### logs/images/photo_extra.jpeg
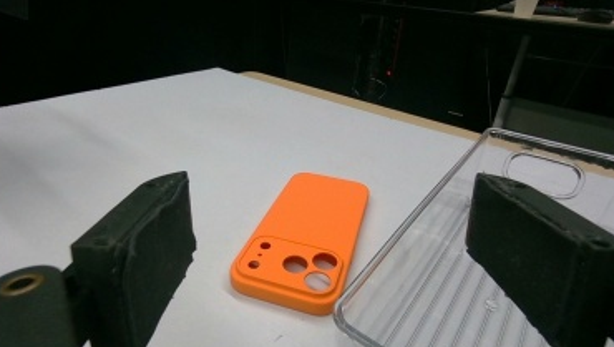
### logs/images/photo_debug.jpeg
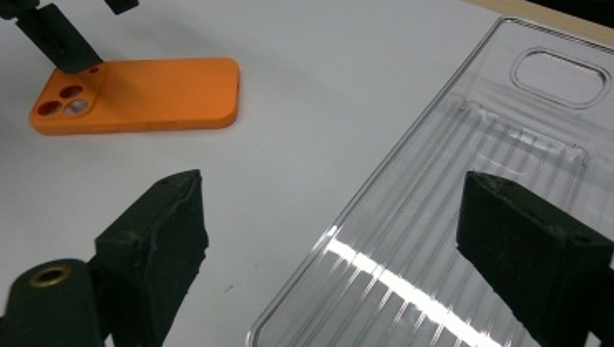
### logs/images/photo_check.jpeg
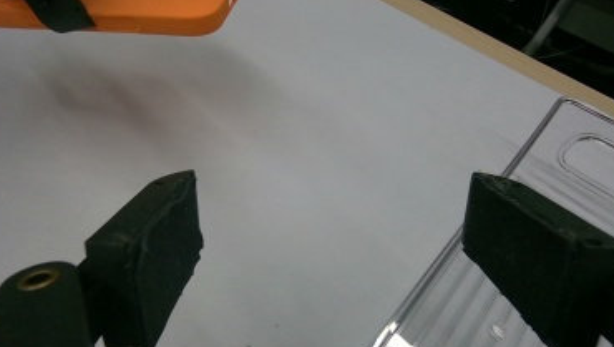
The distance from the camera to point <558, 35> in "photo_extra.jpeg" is ninety-eight centimetres.
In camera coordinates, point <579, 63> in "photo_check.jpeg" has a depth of one hundred sixty-one centimetres.
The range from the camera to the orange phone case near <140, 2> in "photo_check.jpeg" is nineteen centimetres.
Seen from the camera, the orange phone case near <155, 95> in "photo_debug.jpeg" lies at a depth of twenty-seven centimetres.
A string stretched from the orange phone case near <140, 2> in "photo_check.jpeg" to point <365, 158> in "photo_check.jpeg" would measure eighteen centimetres.
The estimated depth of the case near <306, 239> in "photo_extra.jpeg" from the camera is twenty-seven centimetres.
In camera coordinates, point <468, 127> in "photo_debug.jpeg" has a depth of twenty-seven centimetres.
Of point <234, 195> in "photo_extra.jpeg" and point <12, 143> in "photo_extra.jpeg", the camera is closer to point <234, 195> in "photo_extra.jpeg".
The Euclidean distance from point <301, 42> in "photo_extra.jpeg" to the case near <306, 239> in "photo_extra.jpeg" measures one hundred sixty-four centimetres.
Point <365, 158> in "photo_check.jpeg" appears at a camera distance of twenty-seven centimetres.
